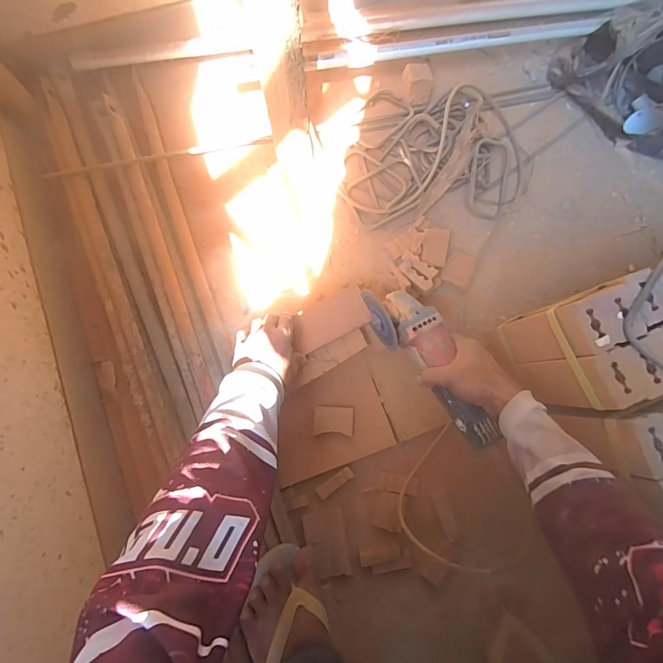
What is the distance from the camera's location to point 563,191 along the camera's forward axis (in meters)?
0.694

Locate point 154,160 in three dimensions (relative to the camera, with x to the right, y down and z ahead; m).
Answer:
(-0.305, -0.294, 0.654)

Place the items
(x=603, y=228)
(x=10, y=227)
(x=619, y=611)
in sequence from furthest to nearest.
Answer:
(x=603, y=228)
(x=10, y=227)
(x=619, y=611)

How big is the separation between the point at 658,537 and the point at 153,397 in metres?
0.604

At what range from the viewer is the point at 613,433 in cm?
43.8

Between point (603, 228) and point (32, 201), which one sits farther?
point (603, 228)

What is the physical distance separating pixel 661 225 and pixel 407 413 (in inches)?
23.18

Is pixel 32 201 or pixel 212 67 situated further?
pixel 212 67

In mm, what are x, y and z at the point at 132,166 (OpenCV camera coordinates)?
(-333, -276, 636)

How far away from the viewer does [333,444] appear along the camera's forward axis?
0.612 m

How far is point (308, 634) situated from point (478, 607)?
0.256 meters

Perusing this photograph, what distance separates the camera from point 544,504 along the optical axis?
0.393m

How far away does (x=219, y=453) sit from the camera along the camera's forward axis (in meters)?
0.361

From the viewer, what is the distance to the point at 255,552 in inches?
11.83

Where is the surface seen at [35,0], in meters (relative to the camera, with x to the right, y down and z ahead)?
(-0.435, -0.485, 0.557)

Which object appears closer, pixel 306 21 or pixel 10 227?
pixel 10 227

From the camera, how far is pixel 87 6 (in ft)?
1.929

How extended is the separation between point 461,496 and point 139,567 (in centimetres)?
48.8

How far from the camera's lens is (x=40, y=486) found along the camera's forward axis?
425 mm

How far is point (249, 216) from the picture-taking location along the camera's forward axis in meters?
0.674

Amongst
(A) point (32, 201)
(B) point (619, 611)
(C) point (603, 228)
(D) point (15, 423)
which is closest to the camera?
(B) point (619, 611)

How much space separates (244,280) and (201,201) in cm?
16.3

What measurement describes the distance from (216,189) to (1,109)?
328 millimetres
